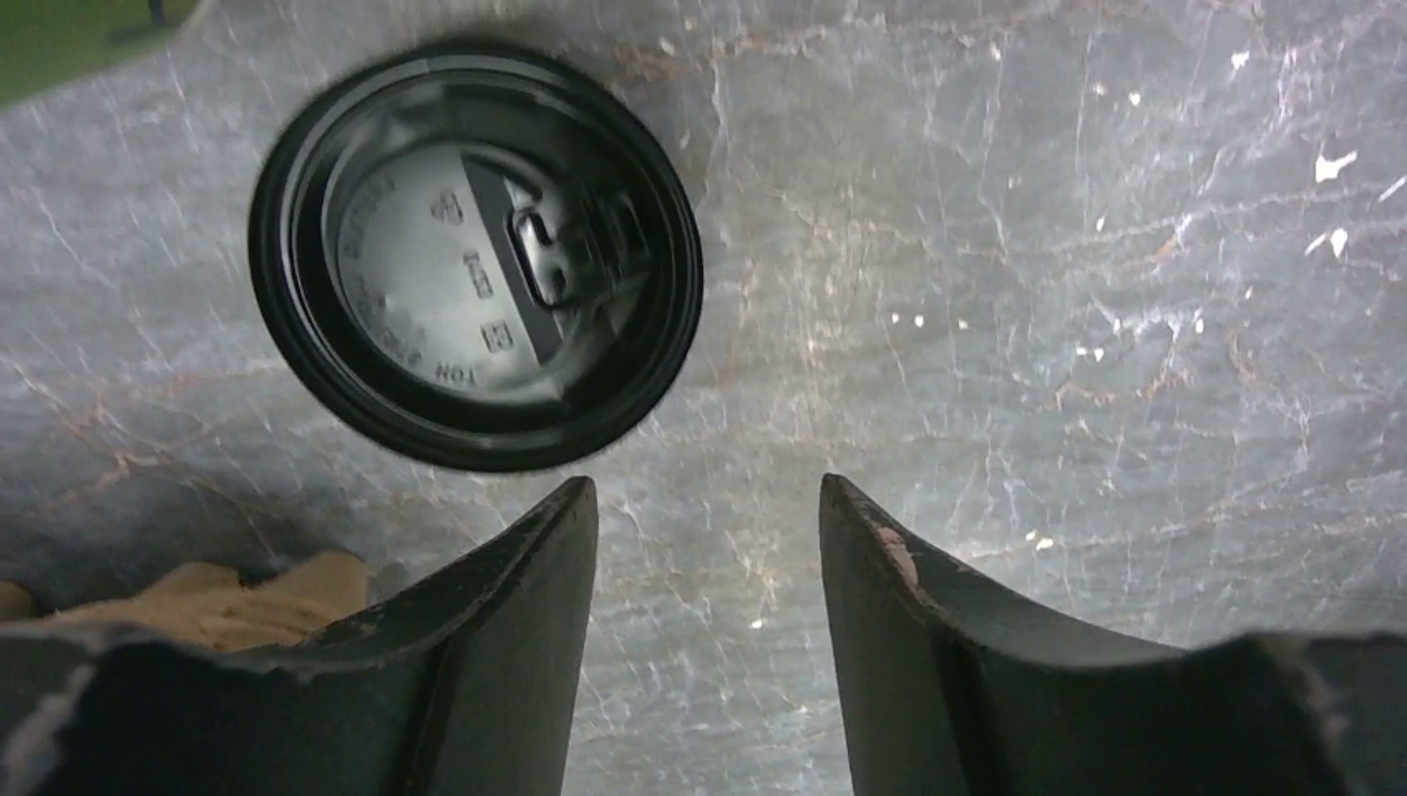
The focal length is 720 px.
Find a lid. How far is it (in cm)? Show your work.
Location: (477, 257)
Endpoints: (378, 64), (576, 458)
Apparent span = √((576 − 378)² + (458 − 64)²) = 441 px
Physical span ≈ 9.4 cm
Depth = focal length × physical span ÷ apparent span = 720 × 9.4 ÷ 441 = 15.3 cm
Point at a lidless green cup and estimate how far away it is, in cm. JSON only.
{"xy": [65, 37], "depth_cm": 10.8}
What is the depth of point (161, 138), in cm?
16.9
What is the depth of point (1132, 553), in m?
0.269
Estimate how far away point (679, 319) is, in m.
0.170
